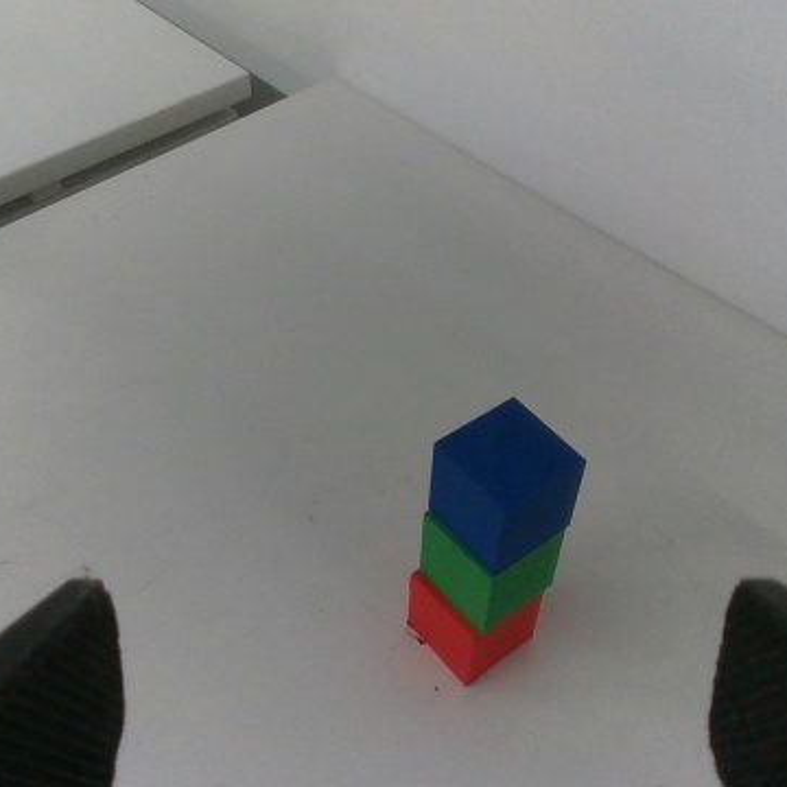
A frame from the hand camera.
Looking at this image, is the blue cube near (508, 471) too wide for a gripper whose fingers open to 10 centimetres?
nope

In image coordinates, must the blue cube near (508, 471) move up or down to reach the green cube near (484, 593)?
down

